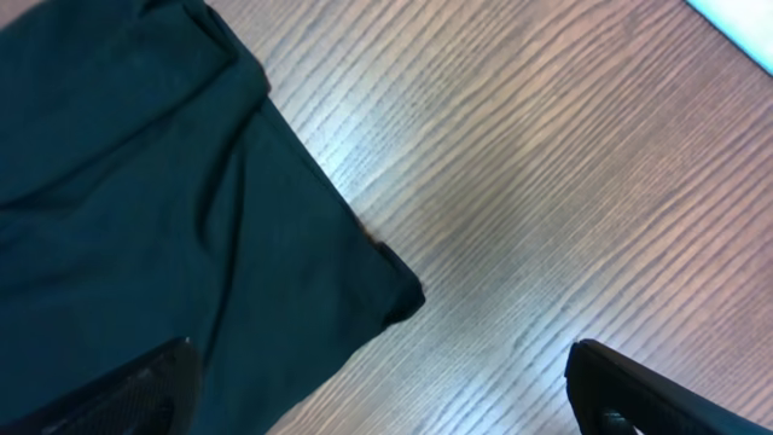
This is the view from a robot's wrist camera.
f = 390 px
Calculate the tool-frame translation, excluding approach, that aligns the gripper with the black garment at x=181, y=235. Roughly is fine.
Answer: Left: 6 in, then down: 3 in
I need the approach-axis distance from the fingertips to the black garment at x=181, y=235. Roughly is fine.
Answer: 8 in
